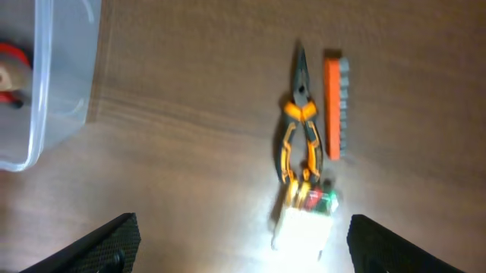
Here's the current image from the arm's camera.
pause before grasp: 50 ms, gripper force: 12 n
<question>Okay, the orange bit strip at x=335, y=106 versus the item at x=304, y=227: which one's closer to the camera?</question>
<answer>The orange bit strip</answer>
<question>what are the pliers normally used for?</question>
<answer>gripping or bending things</answer>
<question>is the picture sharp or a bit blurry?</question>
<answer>a bit blurry</answer>
<question>How wide does the hand have to open to take the orange bit strip at x=335, y=106?</question>
<answer>About 0.025 m</answer>
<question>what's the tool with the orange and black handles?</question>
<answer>a pair of pliers</answer>
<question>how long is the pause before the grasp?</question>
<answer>the pause before the grasp is 50 ms.</answer>
